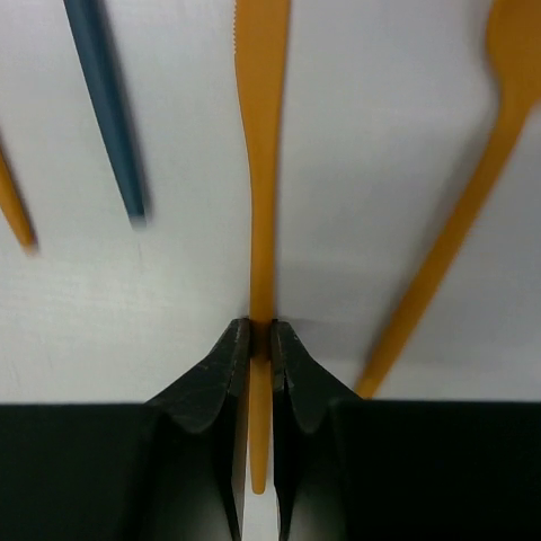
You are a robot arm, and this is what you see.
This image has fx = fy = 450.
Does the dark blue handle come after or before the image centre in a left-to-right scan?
before

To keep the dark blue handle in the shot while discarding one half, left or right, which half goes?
right

